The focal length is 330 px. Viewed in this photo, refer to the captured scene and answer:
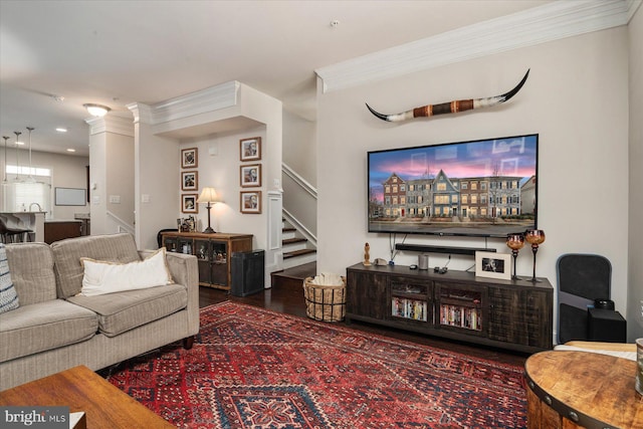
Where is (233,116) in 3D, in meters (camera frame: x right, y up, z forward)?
(-1.09, 1.23, 4.13)

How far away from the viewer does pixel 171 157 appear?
5.41 metres

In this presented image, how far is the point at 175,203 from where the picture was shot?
552cm

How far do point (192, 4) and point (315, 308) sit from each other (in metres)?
2.77

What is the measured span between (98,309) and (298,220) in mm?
3994

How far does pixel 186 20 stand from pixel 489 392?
3.46 metres

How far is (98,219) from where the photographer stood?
5.65 m

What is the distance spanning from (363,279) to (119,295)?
193 cm

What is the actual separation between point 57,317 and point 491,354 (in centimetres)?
286

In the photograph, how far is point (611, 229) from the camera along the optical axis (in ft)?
8.05

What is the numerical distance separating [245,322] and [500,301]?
7.19 feet

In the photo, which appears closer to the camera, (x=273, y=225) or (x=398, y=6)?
(x=398, y=6)

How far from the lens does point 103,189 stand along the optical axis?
559 centimetres

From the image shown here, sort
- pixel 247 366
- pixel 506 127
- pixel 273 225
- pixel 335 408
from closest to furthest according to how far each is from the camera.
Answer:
pixel 335 408
pixel 247 366
pixel 506 127
pixel 273 225

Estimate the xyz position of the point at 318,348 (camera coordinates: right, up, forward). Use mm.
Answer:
(-19, -1031, 2562)

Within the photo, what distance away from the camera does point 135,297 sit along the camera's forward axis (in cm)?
223

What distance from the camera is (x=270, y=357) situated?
239cm

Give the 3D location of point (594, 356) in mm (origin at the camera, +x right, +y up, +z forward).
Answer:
(1108, -575, 1349)

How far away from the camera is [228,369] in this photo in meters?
2.21

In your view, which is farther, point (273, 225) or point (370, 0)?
point (273, 225)

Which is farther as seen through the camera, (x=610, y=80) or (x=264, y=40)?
(x=264, y=40)

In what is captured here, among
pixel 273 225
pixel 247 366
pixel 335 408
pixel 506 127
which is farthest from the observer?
pixel 273 225

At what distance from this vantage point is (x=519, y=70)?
9.03 feet
